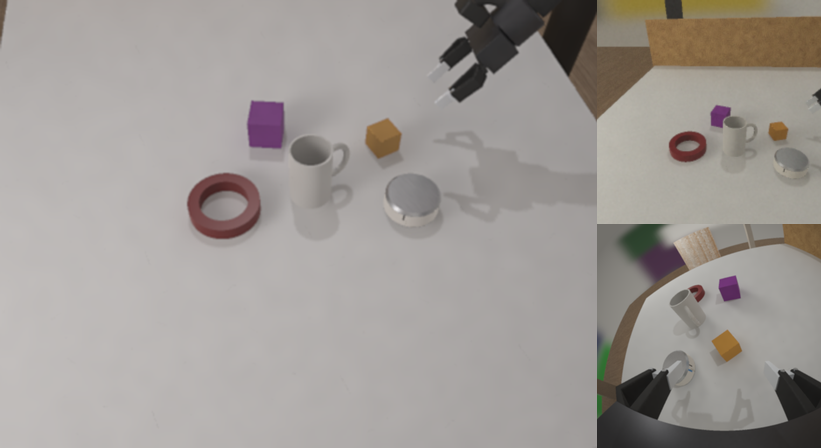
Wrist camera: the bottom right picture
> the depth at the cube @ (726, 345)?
Its depth is about 20.2 centimeters.
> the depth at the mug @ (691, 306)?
Its depth is about 26.5 centimeters.
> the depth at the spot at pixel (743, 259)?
Its depth is about 46.2 centimeters.
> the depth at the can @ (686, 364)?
Its depth is about 22.7 centimeters.
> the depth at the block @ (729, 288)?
Its depth is about 28.6 centimeters.
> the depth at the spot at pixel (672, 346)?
Its depth is about 32.3 centimeters.
